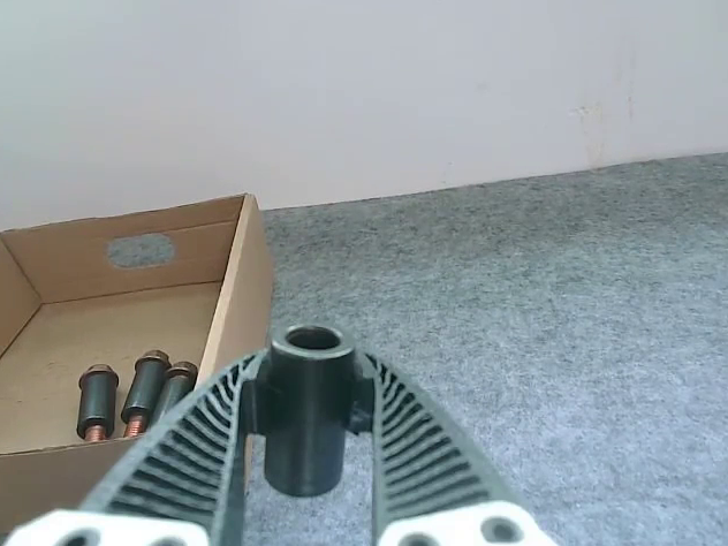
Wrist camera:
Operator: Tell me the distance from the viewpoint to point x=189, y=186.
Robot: Around 46.4 centimeters
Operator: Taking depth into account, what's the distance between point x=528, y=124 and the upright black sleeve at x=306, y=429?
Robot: Around 38.1 centimeters
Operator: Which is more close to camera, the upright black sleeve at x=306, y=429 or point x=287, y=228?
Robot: The upright black sleeve at x=306, y=429
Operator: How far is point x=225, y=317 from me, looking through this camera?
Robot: Around 24.7 centimeters
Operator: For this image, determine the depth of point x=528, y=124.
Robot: Around 43.1 centimeters
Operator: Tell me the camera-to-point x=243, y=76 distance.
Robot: Around 40.9 centimeters
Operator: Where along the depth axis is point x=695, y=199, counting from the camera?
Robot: Around 39.9 centimeters
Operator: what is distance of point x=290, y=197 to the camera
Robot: Around 47.3 centimeters
